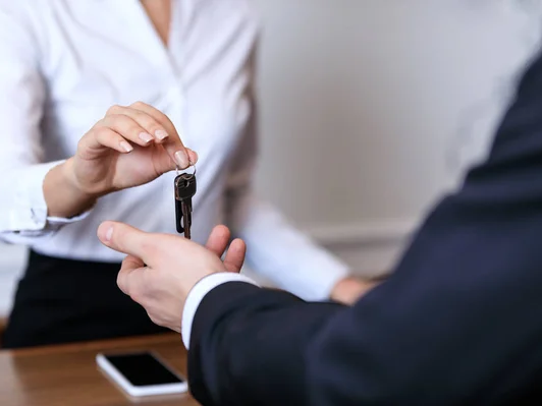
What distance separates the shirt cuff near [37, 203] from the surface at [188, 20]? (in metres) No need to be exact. 0.4 m.
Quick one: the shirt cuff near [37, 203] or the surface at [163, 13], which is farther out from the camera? The surface at [163, 13].
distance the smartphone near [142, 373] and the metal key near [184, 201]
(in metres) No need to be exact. 0.3 m.
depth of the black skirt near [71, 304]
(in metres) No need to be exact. 1.8 m.
